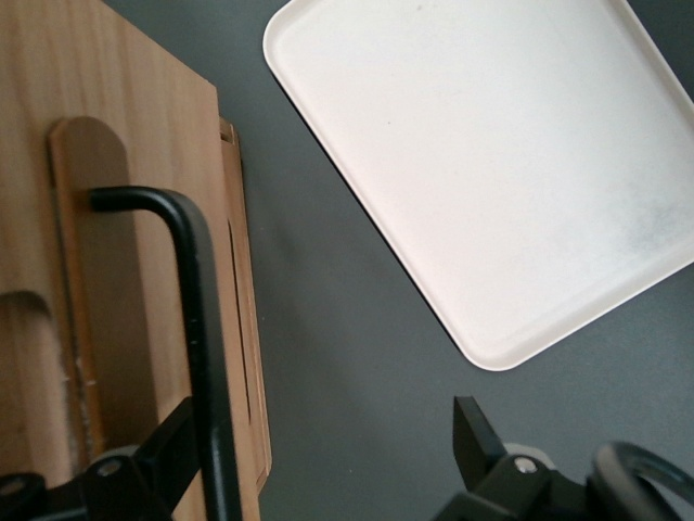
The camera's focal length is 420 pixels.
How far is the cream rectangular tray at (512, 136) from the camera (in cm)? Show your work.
True size ≈ 27.1 cm
Edges: (369, 212), (643, 29)
Size in pixels = √((643 - 369)² + (212 - 29)²) = 329 px
Depth = focal length × true size / size in pixels = 420 × 27.1 / 329 = 34.6 cm
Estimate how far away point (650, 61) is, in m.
0.343
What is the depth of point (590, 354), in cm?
37.7
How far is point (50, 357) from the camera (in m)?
0.122
